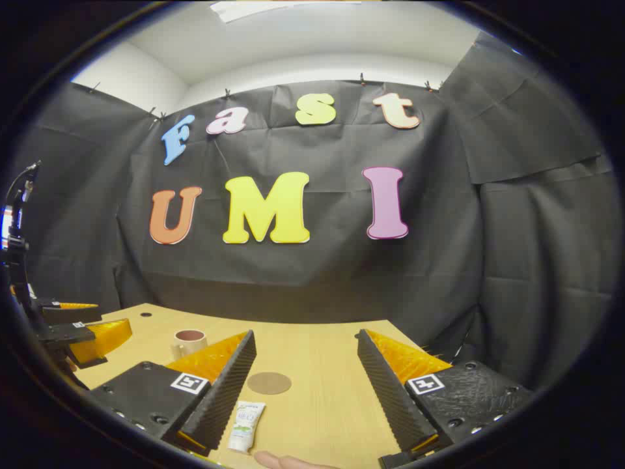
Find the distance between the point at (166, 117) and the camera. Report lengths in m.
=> That's 0.719 m.
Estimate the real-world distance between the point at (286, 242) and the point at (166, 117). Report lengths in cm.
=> I get 101.3 cm.
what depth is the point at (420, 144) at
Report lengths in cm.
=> Maybe 54.0 cm.
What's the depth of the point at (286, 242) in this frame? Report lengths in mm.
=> The camera is 663 mm from the point at (286, 242).
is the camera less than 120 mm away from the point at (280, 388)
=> nope
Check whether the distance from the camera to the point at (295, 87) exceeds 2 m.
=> nope
